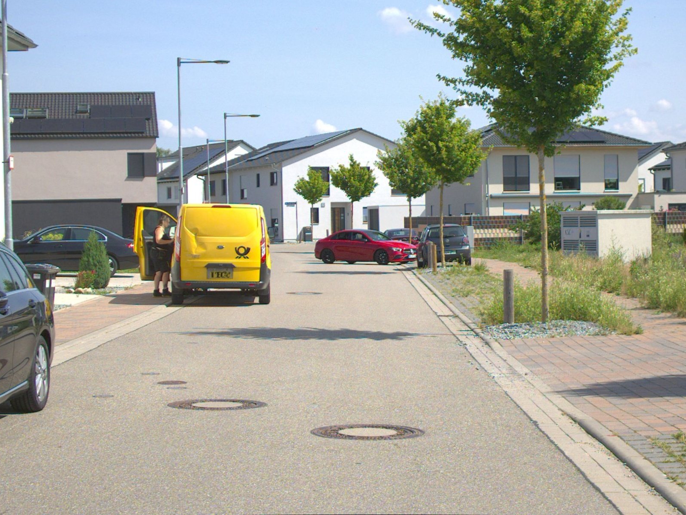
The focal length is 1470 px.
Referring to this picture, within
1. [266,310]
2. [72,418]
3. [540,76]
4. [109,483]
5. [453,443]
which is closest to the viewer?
[109,483]

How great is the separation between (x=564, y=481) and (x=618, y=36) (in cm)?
1227

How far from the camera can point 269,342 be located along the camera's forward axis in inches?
777

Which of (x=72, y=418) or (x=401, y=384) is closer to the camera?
(x=72, y=418)

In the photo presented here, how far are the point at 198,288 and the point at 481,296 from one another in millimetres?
6069

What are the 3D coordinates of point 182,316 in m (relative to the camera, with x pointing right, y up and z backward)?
(-2.78, -1.02, -25.52)

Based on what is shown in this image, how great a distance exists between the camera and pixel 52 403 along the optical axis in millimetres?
12290

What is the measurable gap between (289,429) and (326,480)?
2329mm

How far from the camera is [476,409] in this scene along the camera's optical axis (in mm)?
12668

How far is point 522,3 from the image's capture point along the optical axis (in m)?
20.5

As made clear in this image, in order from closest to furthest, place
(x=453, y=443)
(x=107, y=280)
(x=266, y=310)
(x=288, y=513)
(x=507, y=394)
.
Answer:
(x=288, y=513), (x=453, y=443), (x=507, y=394), (x=266, y=310), (x=107, y=280)

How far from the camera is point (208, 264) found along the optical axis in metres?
28.5

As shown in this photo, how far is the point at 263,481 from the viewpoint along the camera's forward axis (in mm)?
8922

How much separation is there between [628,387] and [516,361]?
3.33 metres

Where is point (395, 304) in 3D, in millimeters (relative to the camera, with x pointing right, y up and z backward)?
(1049, -935, -29106)

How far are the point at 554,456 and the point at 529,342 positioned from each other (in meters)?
9.46

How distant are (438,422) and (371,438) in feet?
3.47

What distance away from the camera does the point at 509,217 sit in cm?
6880

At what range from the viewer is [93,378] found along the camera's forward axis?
15137 mm

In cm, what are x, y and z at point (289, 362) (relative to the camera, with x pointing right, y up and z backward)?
(-62, -121, -1694)

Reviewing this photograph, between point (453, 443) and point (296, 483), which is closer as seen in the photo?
point (296, 483)

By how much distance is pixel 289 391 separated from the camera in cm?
1399

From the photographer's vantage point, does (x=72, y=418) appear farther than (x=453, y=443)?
Yes
